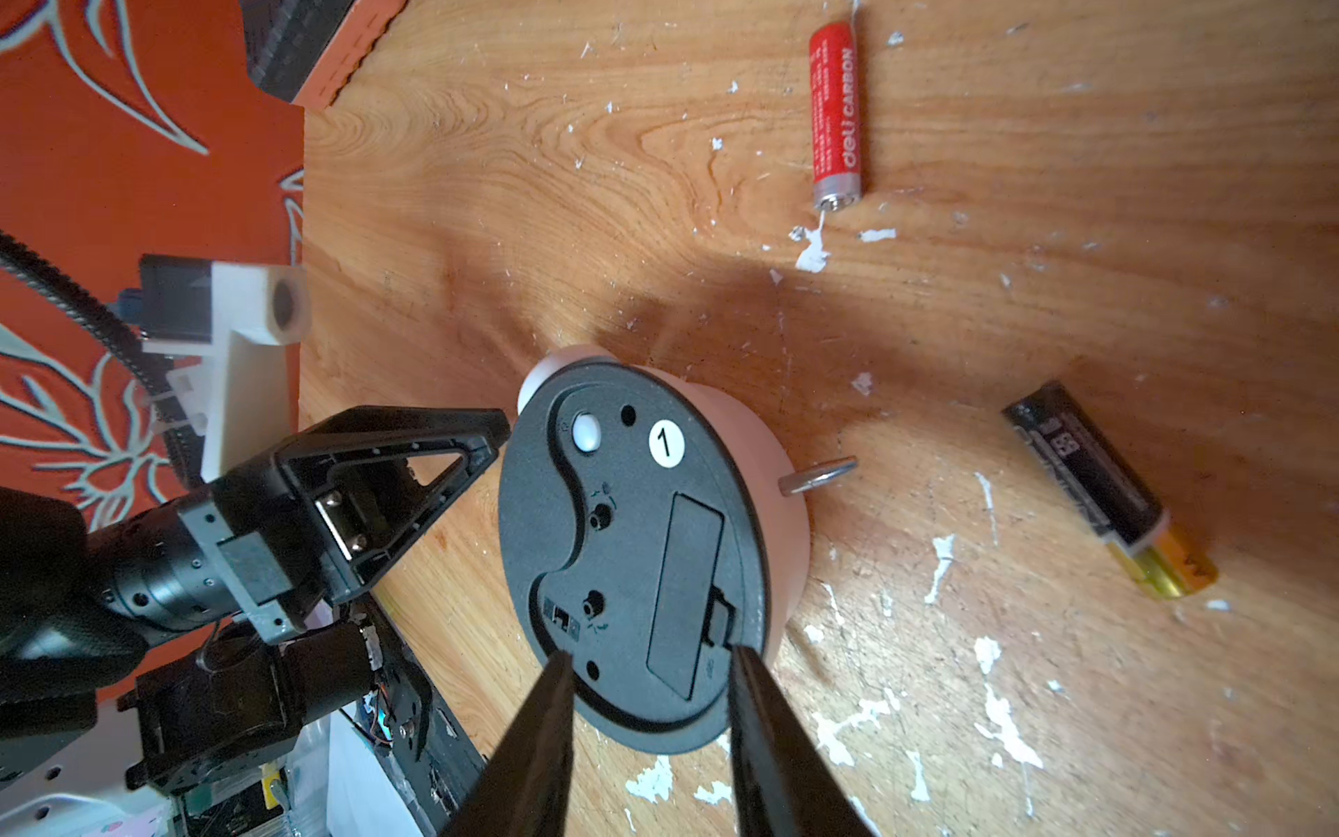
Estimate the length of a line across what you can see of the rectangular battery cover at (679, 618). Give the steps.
Real size ≈ 5.5 cm
Opposite edges: (668, 685), (699, 503)
Apparent size = √((699 − 668)² + (685 − 503)²) = 185 px
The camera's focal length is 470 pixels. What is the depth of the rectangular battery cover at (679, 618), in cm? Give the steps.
Distance = focal length × real size / apparent size = 470 × 5.5 / 185 = 14.0 cm
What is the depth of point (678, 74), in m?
0.188
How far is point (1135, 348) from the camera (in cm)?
11.2
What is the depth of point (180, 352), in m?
0.185
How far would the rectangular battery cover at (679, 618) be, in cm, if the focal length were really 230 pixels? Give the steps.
Distance = focal length × real size / apparent size = 230 × 5.5 / 185 = 6.8 cm
